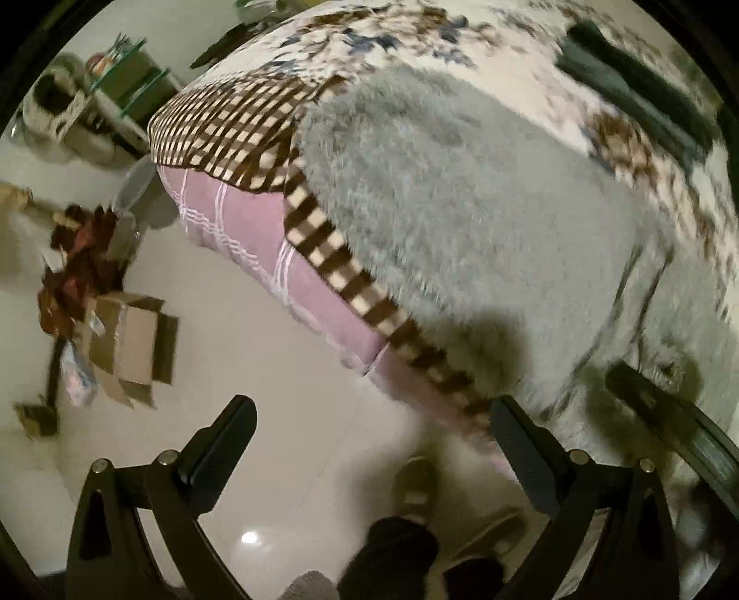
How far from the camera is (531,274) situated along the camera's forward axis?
204 millimetres

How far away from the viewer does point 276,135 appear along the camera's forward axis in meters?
0.280

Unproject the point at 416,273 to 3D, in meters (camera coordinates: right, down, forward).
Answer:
(0.035, -0.029, 0.216)

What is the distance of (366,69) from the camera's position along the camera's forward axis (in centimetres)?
29.8

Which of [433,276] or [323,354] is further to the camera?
[323,354]

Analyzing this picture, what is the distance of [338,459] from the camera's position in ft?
2.223

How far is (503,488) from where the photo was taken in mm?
597

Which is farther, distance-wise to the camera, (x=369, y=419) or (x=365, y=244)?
(x=369, y=419)

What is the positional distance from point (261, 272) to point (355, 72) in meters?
0.313

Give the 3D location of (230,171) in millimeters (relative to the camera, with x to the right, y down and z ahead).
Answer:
(-176, -175, 291)

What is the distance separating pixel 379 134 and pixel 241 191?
170 mm

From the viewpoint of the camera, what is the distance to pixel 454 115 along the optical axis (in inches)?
9.38

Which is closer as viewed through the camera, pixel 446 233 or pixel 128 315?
pixel 446 233

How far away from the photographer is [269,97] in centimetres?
30.7

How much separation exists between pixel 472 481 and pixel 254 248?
28.59 inches

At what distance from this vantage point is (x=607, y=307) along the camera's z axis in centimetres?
19.1

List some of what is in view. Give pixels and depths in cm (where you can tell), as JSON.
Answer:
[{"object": "bed", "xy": [531, 56]}, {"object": "checked blanket", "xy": [222, 134], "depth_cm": 31.1}, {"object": "floor", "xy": [259, 351], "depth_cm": 76.3}]

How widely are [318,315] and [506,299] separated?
17.9 centimetres
